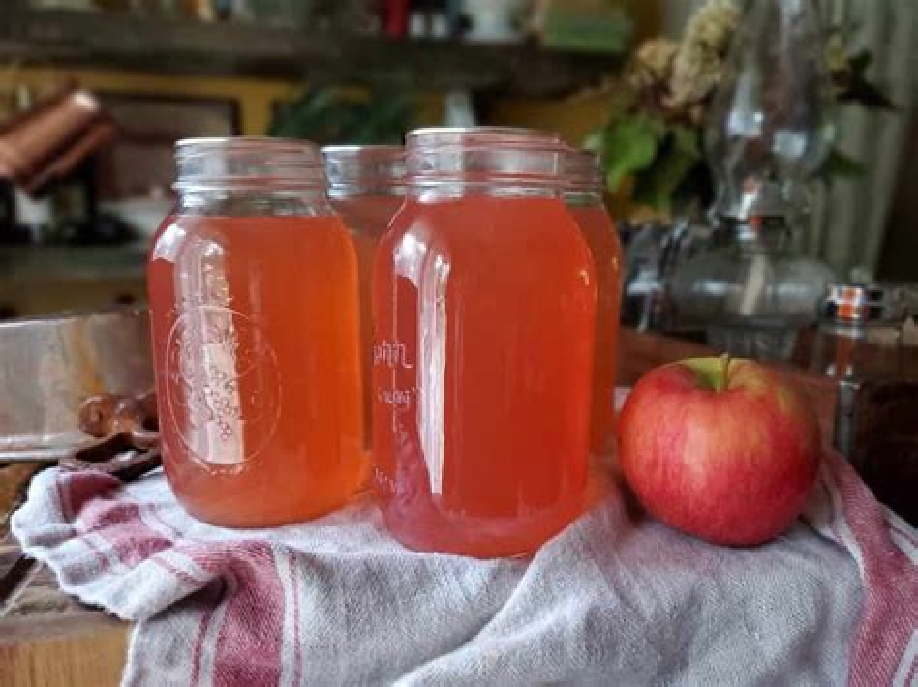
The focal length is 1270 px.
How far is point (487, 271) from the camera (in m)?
0.484
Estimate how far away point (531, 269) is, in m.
0.489
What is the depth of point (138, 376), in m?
0.648
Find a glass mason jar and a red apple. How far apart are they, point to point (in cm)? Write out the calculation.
Glass mason jar: at (483, 345), depth ≈ 48.8 cm
Red apple: at (719, 449), depth ≈ 50.4 cm
Difference across the image ≈ 10.3 cm
Depth difference = 50.4 - 48.8 = 1.6 cm
Distance = √(difference across the image² + depth difference²) = √(10.3² + 1.6²) = 10.4 cm
